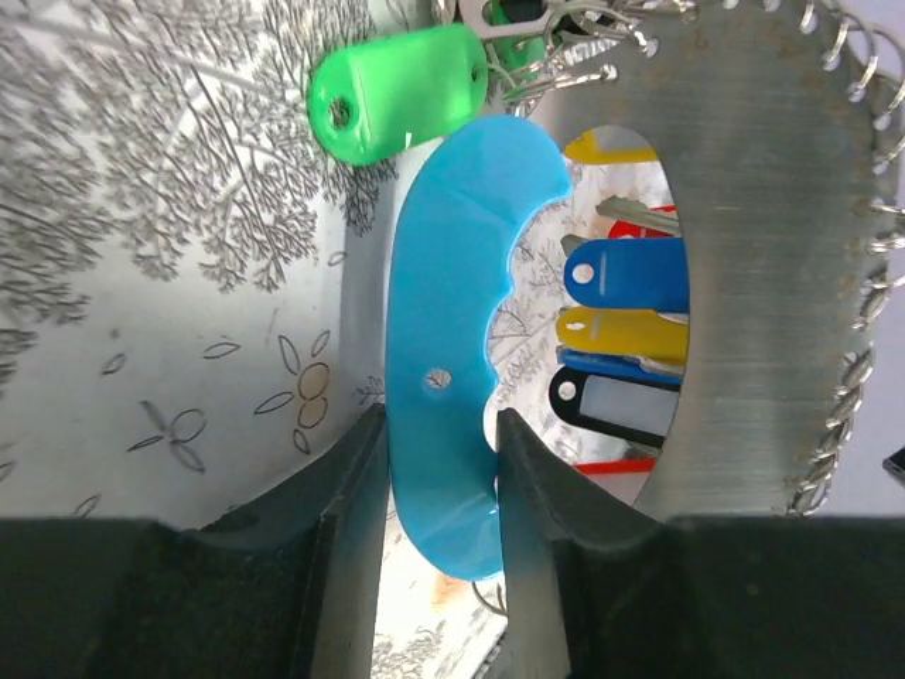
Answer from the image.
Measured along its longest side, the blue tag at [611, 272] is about 1.4 in.
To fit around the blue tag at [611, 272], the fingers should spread 0.8 in.
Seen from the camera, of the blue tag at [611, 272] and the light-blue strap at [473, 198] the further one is the blue tag.
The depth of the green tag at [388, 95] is 4.3 in.
